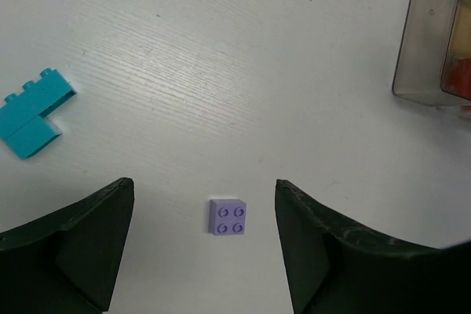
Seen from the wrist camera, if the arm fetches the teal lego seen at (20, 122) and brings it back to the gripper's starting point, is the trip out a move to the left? yes
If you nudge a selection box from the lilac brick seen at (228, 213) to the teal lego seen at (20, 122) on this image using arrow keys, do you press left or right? left
